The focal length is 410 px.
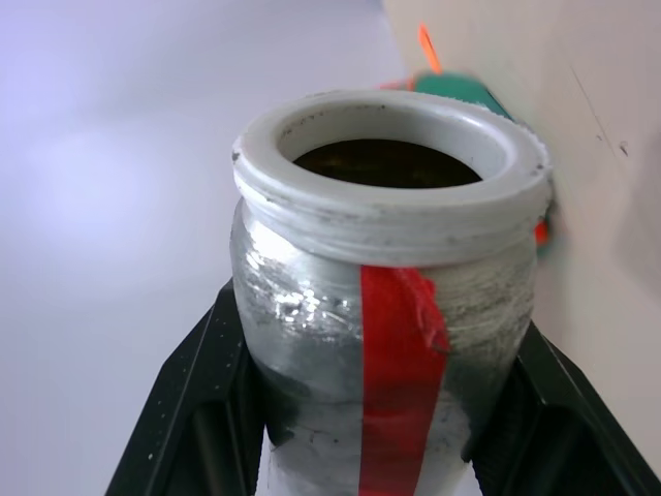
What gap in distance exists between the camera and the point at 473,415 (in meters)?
0.06

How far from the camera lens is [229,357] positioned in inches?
2.40

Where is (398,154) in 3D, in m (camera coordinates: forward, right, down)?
(0.069, 0.011, -0.016)

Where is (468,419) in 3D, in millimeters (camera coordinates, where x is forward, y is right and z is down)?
(62, 21, 26)

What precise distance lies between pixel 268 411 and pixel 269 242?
31 millimetres

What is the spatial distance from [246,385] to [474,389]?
34 mm

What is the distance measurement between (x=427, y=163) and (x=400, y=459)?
1.88 inches

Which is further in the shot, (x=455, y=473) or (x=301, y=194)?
(x=455, y=473)

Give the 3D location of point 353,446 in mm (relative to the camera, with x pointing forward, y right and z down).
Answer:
(62, 3, 30)

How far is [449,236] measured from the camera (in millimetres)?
51

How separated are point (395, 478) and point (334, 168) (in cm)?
5.2

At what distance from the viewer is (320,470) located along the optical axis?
68 mm

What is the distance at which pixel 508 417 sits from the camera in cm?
6.4

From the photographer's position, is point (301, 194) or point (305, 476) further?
point (305, 476)

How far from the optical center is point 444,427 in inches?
2.39

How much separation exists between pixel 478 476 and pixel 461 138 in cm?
5.8

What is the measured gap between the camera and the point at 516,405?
6.2cm

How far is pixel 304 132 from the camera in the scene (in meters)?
0.06

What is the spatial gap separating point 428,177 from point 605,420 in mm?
45

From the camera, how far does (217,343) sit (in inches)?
2.50
